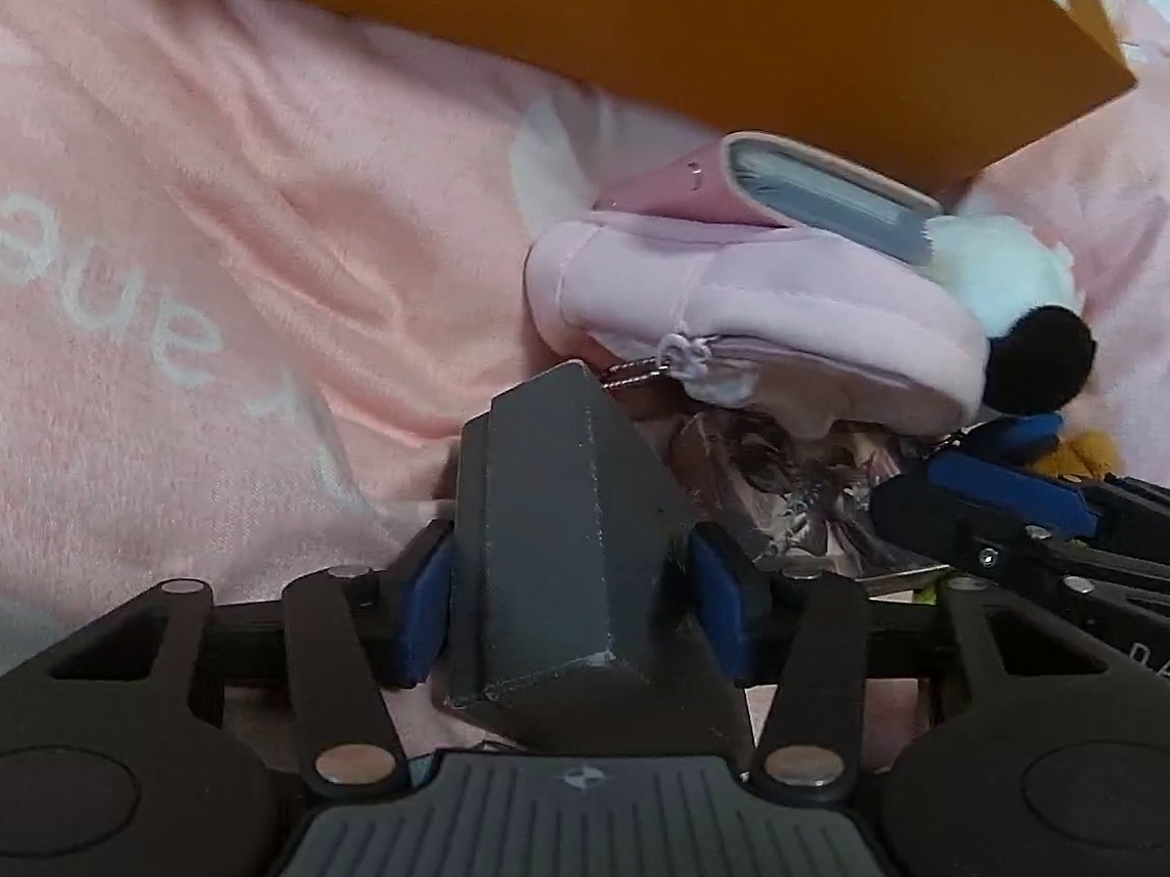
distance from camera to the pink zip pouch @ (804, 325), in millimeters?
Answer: 168 millimeters
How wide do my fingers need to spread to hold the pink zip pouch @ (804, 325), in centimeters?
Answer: 4.9 centimeters
